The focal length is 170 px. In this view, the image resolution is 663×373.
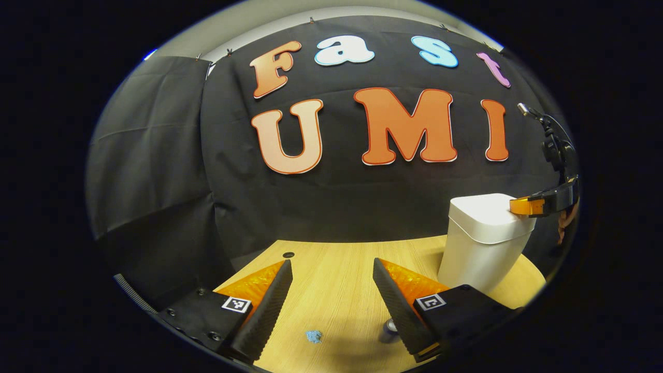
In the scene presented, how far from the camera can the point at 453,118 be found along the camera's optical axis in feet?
1.33

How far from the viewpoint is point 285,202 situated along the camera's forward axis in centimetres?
66.0

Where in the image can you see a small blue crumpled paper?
(313, 336)

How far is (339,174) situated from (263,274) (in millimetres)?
497

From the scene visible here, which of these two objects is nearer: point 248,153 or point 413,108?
point 413,108

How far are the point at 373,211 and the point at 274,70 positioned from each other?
792mm

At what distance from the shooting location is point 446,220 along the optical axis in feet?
1.79

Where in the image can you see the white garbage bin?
(481, 243)

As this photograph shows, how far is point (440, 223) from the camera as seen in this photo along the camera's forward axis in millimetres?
553

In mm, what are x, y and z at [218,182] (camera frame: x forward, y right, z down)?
(622, -505, -40)

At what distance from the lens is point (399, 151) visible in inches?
20.01

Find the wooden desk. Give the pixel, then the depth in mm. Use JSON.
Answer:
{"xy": [336, 269], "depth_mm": 516}

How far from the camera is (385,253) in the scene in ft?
1.87

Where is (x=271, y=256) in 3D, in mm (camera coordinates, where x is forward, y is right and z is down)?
(631, -254, 321)

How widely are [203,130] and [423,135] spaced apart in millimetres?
919

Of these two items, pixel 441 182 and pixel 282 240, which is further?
pixel 282 240

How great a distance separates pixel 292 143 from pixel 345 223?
39.8cm

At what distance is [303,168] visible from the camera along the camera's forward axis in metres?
0.60

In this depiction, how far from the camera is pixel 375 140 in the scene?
513 millimetres

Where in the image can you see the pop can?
(389, 327)
